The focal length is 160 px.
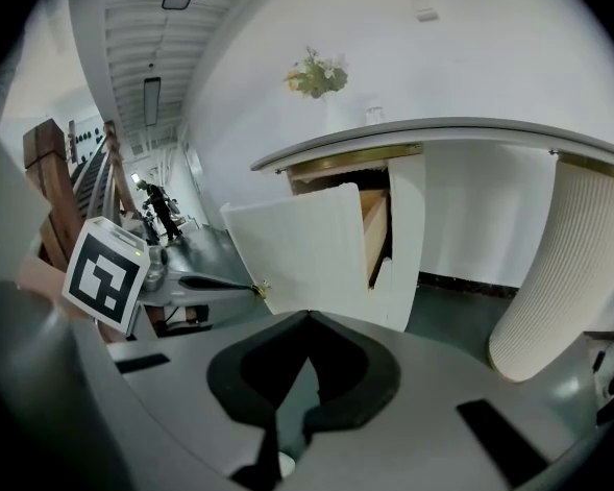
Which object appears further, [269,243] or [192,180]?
[192,180]

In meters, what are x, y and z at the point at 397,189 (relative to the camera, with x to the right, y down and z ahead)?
(0.179, -0.110, 0.274)

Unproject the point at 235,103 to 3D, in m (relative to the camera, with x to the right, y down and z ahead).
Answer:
(-0.667, -1.272, 1.054)

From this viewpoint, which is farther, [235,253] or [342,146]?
[235,253]

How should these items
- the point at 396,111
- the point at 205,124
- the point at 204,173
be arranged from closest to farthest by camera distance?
the point at 396,111, the point at 205,124, the point at 204,173

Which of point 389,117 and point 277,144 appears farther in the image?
point 277,144

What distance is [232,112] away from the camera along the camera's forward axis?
1124 mm

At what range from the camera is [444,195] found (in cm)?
53.0

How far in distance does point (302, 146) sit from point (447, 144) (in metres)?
0.656

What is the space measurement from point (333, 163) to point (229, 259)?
184.7cm

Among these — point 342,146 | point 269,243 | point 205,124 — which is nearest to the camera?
point 269,243

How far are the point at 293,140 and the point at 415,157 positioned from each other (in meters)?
0.879

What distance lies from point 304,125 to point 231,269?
4.819ft

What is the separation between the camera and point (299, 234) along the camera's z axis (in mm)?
154

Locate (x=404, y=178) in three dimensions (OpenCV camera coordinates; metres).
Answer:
(0.196, -0.132, 0.268)

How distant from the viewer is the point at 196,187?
298.9cm

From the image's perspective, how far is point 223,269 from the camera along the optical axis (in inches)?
64.06

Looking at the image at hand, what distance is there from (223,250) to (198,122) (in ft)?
6.413

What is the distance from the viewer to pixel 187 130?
83.06 inches

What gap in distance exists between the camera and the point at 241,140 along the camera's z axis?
1.245 meters

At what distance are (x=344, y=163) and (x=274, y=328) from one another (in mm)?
293

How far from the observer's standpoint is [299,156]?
0.230 metres

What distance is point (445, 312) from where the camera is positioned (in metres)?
0.600
